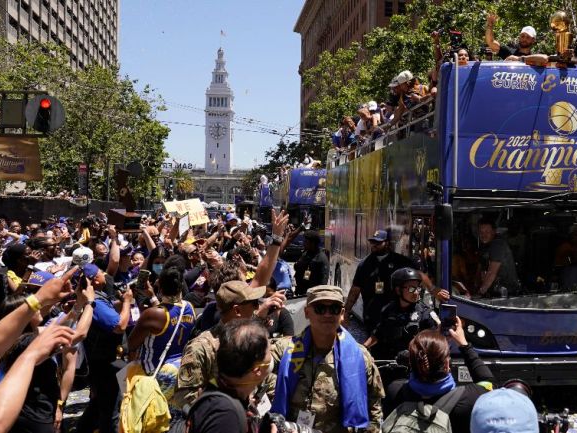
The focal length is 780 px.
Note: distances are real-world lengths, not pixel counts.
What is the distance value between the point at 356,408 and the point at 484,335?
4346 millimetres

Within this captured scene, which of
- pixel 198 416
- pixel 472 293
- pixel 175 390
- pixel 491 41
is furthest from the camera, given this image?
pixel 491 41

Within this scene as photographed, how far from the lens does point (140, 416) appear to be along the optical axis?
14.3 feet

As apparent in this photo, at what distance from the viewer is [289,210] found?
28.5m

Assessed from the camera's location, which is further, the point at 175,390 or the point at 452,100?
the point at 452,100

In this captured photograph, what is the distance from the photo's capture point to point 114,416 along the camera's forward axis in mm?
6252

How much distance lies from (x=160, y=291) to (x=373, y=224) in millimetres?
7064

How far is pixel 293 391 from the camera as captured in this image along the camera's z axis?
13.8ft

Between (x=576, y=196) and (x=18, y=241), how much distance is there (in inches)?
300

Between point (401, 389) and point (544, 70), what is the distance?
18.7ft

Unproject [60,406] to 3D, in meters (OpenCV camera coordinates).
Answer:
(-1.58, 1.31, 5.42)

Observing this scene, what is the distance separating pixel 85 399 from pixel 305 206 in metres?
20.0

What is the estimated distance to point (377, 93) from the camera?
35.2 metres

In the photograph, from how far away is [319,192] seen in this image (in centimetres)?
2877

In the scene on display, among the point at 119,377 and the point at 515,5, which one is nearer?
the point at 119,377

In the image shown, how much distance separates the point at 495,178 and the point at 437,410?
495cm

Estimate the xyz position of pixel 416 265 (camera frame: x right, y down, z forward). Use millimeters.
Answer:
(1483, 568, 9018)

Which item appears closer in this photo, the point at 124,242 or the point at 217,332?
the point at 217,332

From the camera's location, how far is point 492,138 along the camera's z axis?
841 centimetres

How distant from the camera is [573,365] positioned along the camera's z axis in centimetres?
803

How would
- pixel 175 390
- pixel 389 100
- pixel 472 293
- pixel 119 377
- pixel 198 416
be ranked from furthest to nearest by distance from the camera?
pixel 389 100
pixel 472 293
pixel 119 377
pixel 175 390
pixel 198 416

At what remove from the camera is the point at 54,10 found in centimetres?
7446

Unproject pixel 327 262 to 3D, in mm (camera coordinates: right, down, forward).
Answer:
(573, 676, 11454)
